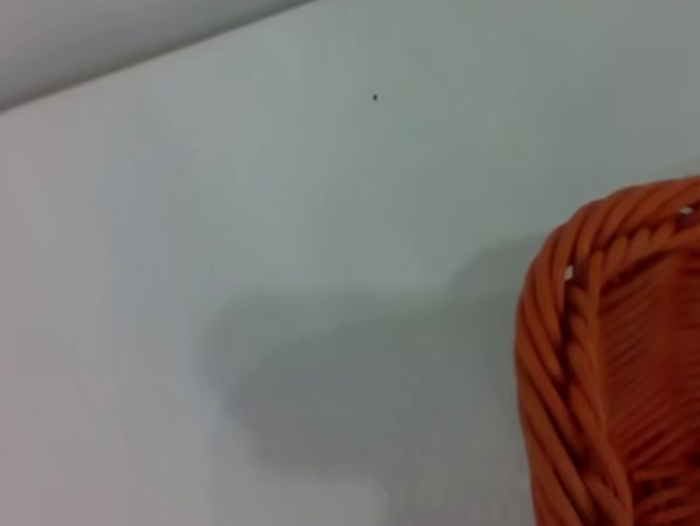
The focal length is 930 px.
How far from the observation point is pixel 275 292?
0.962 ft

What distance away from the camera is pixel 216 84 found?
332 mm

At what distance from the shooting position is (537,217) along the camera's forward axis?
294 millimetres

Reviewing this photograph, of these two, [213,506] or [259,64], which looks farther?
[259,64]

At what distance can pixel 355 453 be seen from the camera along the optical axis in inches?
10.78

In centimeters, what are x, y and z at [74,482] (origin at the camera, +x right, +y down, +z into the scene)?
(-8.1, 6.5, 28.0)

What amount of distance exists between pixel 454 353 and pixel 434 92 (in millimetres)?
95

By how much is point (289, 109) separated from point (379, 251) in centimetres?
6.5

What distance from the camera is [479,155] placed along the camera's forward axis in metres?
0.306

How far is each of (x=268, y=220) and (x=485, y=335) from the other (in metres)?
0.080

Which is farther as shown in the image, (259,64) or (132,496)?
(259,64)

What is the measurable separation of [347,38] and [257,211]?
0.249ft

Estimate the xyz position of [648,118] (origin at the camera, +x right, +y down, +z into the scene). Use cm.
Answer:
(9.9, -4.8, 30.5)

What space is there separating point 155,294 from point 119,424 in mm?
42

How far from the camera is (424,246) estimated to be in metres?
0.294

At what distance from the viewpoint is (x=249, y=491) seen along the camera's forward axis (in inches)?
10.76

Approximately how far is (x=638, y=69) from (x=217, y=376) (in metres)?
0.173

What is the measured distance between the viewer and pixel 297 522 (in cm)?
26.8

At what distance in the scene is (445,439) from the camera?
271mm

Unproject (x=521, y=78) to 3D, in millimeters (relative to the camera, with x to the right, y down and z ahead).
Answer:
(59, -63, 317)

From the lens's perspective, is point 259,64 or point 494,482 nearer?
point 494,482
